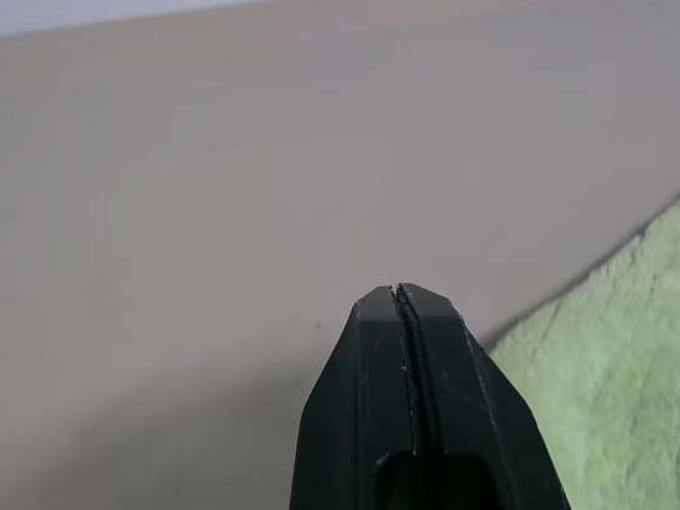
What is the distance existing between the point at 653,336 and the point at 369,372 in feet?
0.503

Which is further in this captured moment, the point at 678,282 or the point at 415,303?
the point at 678,282

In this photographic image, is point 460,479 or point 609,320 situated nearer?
point 460,479

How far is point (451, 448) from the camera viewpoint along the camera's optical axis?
2.27 inches

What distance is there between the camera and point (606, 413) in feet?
0.497

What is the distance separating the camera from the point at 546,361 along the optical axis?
0.166 meters

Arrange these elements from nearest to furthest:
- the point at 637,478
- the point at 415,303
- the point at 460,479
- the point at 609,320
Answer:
the point at 460,479 → the point at 415,303 → the point at 637,478 → the point at 609,320

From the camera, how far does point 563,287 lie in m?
0.197

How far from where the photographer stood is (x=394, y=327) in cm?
7.6

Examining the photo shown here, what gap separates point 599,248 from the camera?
218 millimetres

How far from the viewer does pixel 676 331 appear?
0.571 feet

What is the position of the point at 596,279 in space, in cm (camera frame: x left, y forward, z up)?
(-10.5, 19.6, -1.0)

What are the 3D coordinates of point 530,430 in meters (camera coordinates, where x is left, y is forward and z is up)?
(-0.025, 0.062, -0.023)

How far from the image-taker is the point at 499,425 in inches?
2.41

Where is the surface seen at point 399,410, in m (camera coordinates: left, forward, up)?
(-0.008, 0.062, -0.020)

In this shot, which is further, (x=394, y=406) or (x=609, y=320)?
(x=609, y=320)

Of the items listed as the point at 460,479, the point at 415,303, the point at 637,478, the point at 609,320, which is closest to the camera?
the point at 460,479

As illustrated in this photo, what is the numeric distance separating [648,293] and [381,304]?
0.156 m

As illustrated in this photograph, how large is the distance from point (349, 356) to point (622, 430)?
12.1cm

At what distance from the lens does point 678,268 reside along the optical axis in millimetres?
201

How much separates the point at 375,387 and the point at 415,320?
16 mm

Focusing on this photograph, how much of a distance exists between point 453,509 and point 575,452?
0.338ft
